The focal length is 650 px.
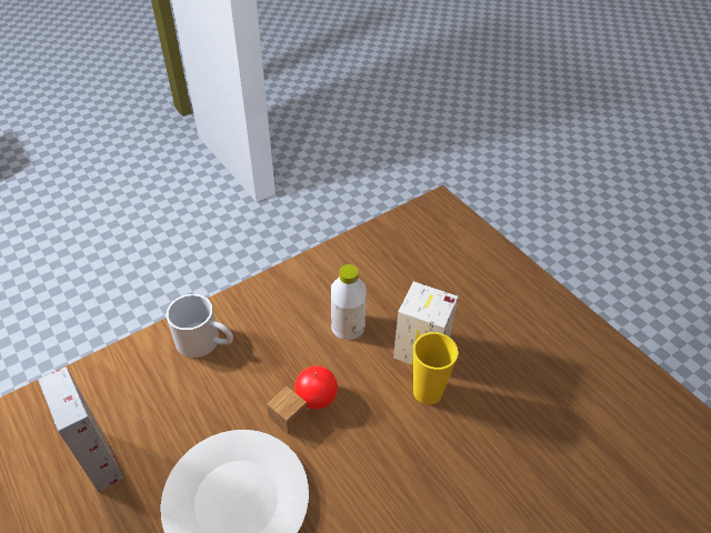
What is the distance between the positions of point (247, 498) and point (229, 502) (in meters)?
0.025

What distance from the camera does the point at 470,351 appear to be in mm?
1092

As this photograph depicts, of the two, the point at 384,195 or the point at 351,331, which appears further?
the point at 384,195

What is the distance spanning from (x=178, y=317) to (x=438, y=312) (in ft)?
1.416

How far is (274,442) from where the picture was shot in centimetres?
95.8

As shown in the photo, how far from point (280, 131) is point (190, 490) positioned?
2.133 m

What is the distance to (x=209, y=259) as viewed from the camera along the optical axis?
2324 millimetres

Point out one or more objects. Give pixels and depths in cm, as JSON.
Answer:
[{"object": "box", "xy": [422, 318], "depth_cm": 98.0}, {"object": "plate", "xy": [236, 486], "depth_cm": 92.2}, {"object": "mug", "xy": [191, 317], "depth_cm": 110.4}]

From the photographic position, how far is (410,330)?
3.306 ft

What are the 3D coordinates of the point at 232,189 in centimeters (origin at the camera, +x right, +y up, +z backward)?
(-48.8, 30.7, -258.1)

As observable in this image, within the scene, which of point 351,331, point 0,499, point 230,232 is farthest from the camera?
point 230,232

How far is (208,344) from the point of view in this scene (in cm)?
106.5

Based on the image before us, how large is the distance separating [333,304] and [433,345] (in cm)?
17.6

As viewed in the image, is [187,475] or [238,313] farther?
[238,313]

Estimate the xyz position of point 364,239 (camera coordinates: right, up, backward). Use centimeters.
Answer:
(1.8, 5.3, -126.6)

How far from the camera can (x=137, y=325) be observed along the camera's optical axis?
6.951 feet

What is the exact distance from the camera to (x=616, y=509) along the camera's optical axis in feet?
3.004

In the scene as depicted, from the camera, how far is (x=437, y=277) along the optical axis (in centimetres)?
120.3
